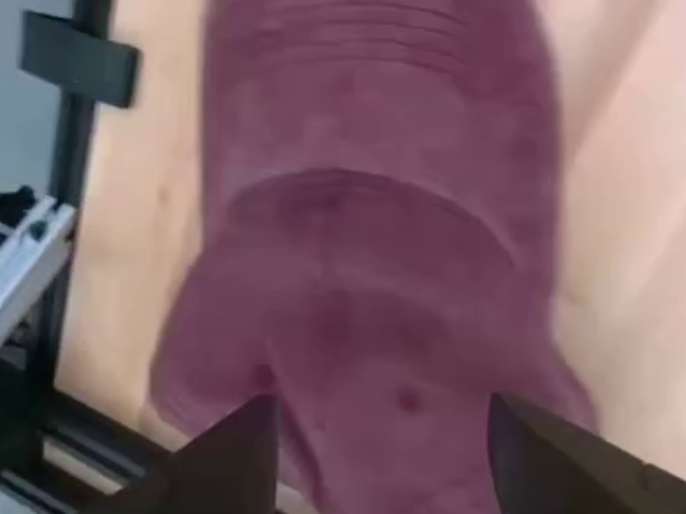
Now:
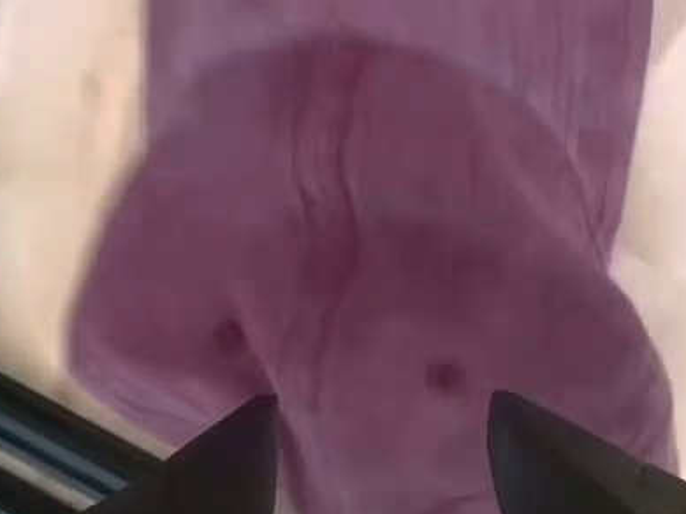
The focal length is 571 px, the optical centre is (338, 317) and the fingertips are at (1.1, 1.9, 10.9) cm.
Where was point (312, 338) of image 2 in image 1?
[319, 376]
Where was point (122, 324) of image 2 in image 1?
[187, 366]
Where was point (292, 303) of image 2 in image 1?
[305, 351]
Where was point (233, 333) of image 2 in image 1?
[266, 374]
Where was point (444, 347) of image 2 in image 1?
[412, 381]
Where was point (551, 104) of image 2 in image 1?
[483, 207]
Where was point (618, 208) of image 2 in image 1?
[548, 271]
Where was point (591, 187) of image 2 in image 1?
[523, 260]
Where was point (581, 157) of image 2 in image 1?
[512, 241]
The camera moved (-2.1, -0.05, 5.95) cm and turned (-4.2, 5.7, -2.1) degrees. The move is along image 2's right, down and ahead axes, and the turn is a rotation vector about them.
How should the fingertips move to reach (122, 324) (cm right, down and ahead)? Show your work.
In image 1: (187, 366)
Lens distortion: small
With the camera's turn undone = (187, 366) rotated by (4.2, -5.7, 2.1) degrees = (124, 318)
Disparity in y = 318 − 324 = -6 px, too small to triangulate
Depth by eye ≈ 14.9 cm
Right of the camera = (x − centre x) × depth ÷ focal length = (122 − 338) × 14.9 ÷ 571 = -5.6 cm
Down from the camera = (y − centre y) × depth ÷ focal length = (324 − 317) × 14.9 ÷ 571 = 0.2 cm
Offset = (right, down, depth) − fingertips = (-5.6, 0.2, 14.9) − (1.1, 1.9, 10.9) = (-6.7, -1.7, 4.0) cm
Between the fingers? no
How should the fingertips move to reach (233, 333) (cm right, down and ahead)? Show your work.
In image 1: (266, 374)
Lens distortion: small
With the camera's turn undone = (266, 374) rotated by (4.2, -5.7, 2.1) degrees = (206, 329)
Disparity in x = 206 − 233 = -27 px
Pixels from centre = 206 − 338 = -132 px
Depth = (focal length × move right − pixels from centre × move ahead) ÷ disparity = (571 × (-2.1) − (-132) × 5.95) ÷ (-27) = (-1199.1 − (-785.4)) ÷ (-27) = -413.7 ÷ (-27) = 15.3 cm
Right of the camera = (x − centre x) × depth ÷ focal length = (233 − 338) × 15.3 ÷ 571 = -2.8 cm
Down from the camera = (y − centre y) × depth ÷ focal length = (333 − 317) × 15.3 ÷ 571 = 0.4 cm
Offset = (right, down, depth) − fingertips = (-2.8, 0.4, 15.3) − (1.1, 1.9, 10.9) = (-3.9, -1.5, 4.4) cm
Between the fingers? no
